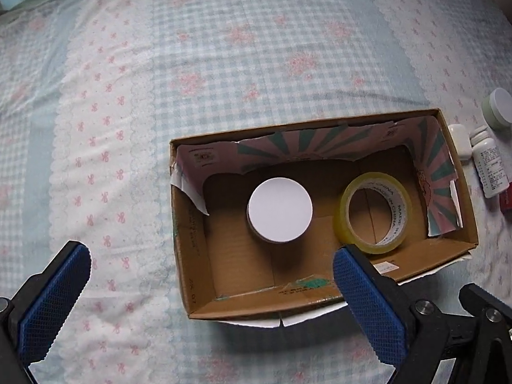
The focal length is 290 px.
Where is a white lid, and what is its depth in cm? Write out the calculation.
Position in the image: (279, 209)
Edges: (256, 233), (303, 187)
Apparent size = sqrt((303 - 256)^2 + (233 - 187)^2) = 66 px
Real size: about 6.8 cm
Depth = focal length * real size / apparent size = 290 * 6.8 / 66 = 29.9 cm
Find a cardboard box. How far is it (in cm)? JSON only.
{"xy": [232, 274], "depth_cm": 31.4}
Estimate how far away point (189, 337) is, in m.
0.297
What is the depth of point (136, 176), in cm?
36.8
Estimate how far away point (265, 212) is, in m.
0.282
